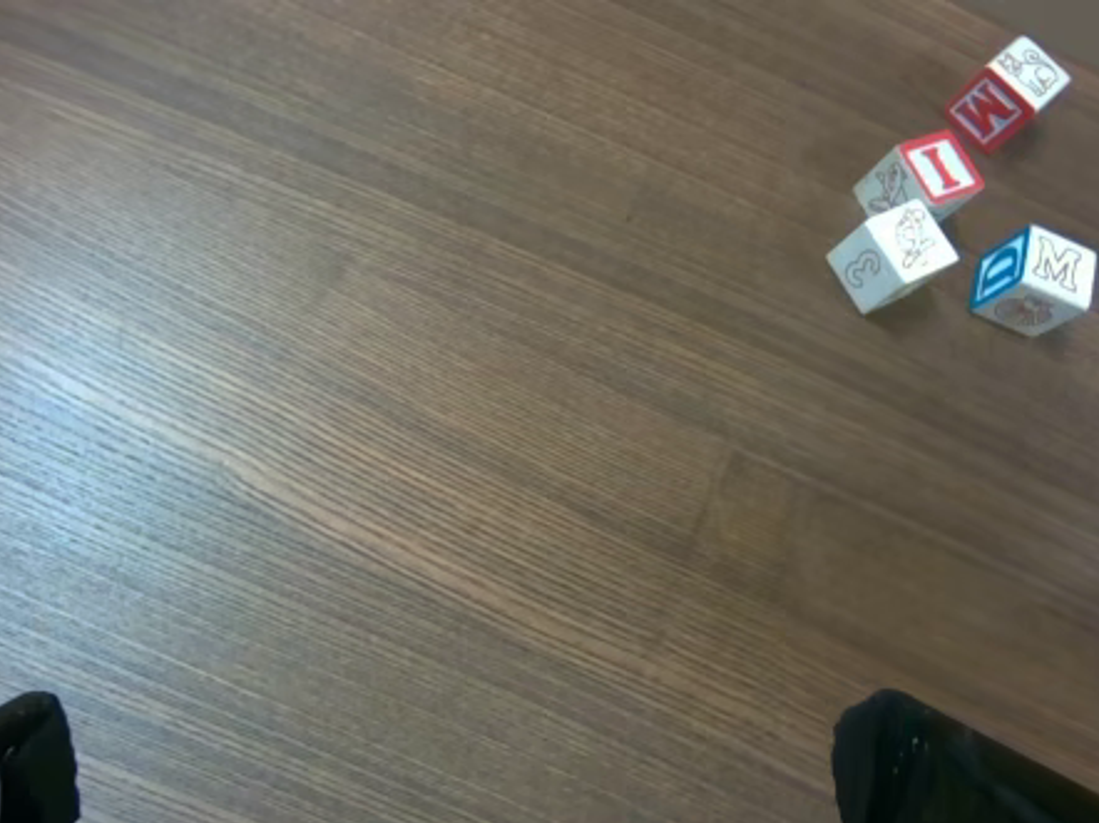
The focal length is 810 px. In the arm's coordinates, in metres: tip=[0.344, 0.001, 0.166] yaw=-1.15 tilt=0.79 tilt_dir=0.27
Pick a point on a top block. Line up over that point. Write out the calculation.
Top block: pixel (1023, 78)
Where the gripper would land: (381, 723)
Gap right in the image ≈ 0.265 m
Gap up in the image ≈ 0.270 m
Image right, in the arm's axes = (cos(yaw), sin(yaw)) = (cos(-1.15), sin(-1.15)) = (0.408, -0.913)
Image up, in the arm's axes = (-sin(yaw), cos(yaw)) = (0.913, 0.408)
Move = gap right × image right + gap up × image up = 0.265 × (0.408, -0.913) + 0.270 × (0.913, 0.408) = (0.355, -0.132) m
Target = tip + move = (0.344, 0.001) + (0.355, -0.132) = (0.699, -0.131) m
Distance to move = √(0.355² + (-0.132)²) = 0.379 m
Already lined up (within 0.02 m)? 0.379 ≥ 0.02, so no
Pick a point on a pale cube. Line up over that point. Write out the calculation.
Pale cube: pixel (896, 252)
Where the gripper would land: (381, 723)
Gap right in the image ≈ 0.190 m
Gap up in the image ≈ 0.176 m
Image right, in the arm's axes = (cos(yaw), sin(yaw)) = (cos(-1.15), sin(-1.15)) = (0.408, -0.913)
Image up, in the arm's axes = (-sin(yaw), cos(yaw)) = (0.913, 0.408)
Move = gap right × image right + gap up × image up = 0.190 × (0.408, -0.913) + 0.176 × (0.913, 0.408) = (0.238, -0.102) m
Target = tip + move = (0.344, 0.001) + (0.238, -0.102) = (0.582, -0.101) m
Distance to move = √(0.238² + (-0.102)²) = 0.259 m
Already lined up (within 0.02 m)? 0.259 ≥ 0.02, so no
